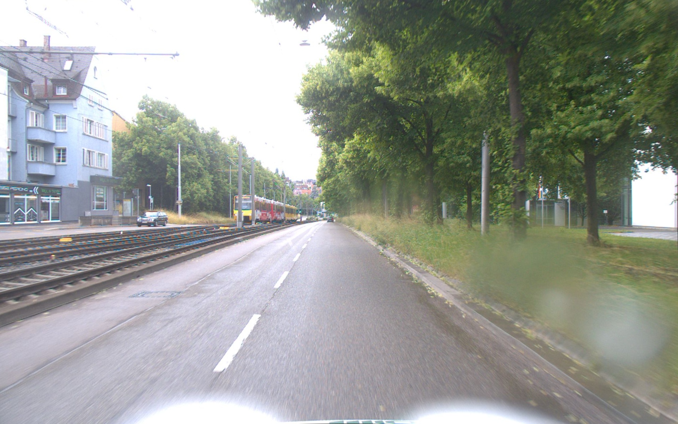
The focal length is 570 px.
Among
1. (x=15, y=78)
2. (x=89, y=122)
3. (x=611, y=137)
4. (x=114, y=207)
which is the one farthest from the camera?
(x=114, y=207)

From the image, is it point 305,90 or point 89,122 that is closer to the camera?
point 305,90

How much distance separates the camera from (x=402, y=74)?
15034 millimetres

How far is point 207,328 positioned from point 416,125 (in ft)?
51.1

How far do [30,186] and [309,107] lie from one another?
120 ft

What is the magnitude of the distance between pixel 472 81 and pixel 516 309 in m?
8.68

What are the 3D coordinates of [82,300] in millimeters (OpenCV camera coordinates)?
(-4329, 1451, 9400)

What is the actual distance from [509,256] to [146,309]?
564 cm

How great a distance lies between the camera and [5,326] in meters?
7.18

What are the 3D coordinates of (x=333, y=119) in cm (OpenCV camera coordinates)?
(-44, -329, 2219)

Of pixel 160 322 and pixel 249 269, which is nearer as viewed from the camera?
pixel 160 322

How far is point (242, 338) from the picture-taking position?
692cm

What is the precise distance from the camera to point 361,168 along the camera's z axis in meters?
48.5

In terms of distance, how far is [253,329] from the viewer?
290 inches

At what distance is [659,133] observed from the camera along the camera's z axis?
16.7 meters

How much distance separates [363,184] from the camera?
2019 inches

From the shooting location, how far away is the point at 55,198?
5146 centimetres

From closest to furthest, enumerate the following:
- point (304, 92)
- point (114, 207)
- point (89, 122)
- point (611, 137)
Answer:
point (611, 137), point (304, 92), point (89, 122), point (114, 207)

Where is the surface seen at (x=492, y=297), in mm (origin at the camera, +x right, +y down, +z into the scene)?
(2317, 1320, 8914)

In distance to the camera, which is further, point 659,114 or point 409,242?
point 409,242

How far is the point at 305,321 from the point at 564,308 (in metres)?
3.44

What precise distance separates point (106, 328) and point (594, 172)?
2380 centimetres

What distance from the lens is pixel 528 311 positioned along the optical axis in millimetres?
7465
